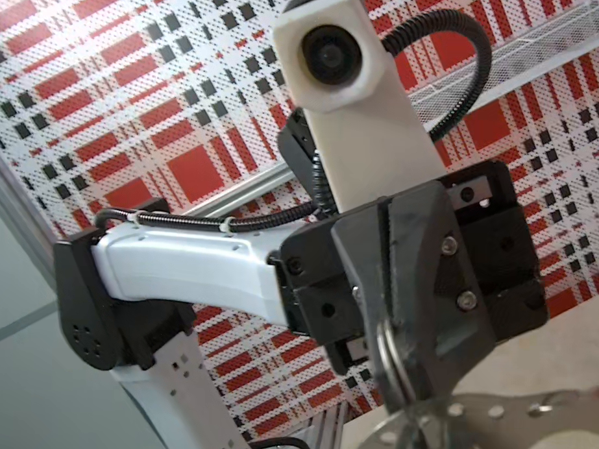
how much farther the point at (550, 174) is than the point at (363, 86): 53.2 cm.
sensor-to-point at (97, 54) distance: 79.9 cm.
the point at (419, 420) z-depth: 9.1 cm.
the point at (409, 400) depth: 10.2 cm.
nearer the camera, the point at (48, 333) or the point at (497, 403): The point at (497, 403).
